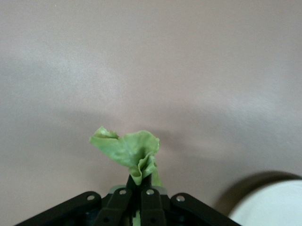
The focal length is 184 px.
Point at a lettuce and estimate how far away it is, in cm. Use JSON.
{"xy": [127, 153], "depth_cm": 14.6}
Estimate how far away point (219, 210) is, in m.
0.263
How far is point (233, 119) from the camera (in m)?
0.251
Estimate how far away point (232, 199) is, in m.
0.262
